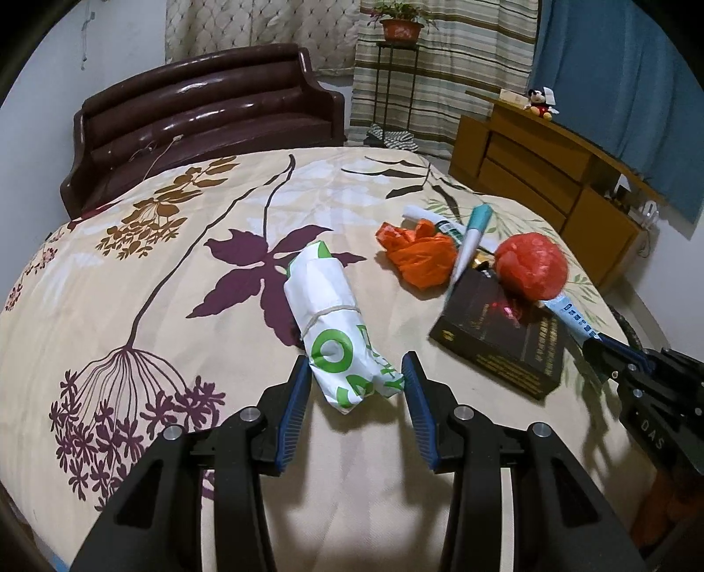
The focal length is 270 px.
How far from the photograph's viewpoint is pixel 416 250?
17.3 cm

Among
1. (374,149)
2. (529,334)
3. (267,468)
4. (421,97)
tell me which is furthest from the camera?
(421,97)

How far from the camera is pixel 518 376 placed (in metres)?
0.132

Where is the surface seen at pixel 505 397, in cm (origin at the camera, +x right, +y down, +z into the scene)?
(8.9, 6.0, 13.4)

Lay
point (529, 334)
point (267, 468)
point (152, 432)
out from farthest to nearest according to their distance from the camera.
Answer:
point (529, 334), point (152, 432), point (267, 468)

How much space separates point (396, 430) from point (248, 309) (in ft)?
0.377

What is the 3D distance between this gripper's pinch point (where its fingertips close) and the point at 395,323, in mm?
46

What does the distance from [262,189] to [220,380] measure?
223 mm

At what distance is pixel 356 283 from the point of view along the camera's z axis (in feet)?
0.605

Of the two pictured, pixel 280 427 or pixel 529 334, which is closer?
pixel 280 427

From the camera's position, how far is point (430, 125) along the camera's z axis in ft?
5.902

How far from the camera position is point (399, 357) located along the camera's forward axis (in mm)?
150

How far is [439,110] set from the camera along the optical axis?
66.87 inches

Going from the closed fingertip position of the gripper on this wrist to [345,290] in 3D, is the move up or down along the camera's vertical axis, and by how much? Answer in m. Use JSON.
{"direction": "up", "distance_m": 0.037}

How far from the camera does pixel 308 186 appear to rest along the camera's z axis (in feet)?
0.950

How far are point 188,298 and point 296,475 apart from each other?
0.139 metres

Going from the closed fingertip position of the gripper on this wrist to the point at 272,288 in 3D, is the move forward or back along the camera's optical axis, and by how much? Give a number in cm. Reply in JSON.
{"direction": "forward", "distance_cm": 4.7}

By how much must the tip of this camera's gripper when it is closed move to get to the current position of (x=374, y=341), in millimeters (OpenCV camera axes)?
(11, -8, 26)

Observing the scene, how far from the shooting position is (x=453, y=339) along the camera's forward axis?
0.484 feet

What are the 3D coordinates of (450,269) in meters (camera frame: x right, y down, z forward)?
(0.063, -0.018, 0.172)

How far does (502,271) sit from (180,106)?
214.9 cm

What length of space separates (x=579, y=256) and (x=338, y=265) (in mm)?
1374

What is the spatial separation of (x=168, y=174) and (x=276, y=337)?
0.438m

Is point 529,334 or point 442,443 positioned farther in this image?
point 529,334

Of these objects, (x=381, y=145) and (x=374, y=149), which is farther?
(x=381, y=145)

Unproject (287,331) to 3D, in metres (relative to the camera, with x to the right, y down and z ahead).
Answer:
(-0.041, 0.021, 0.157)

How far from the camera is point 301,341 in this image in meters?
0.153
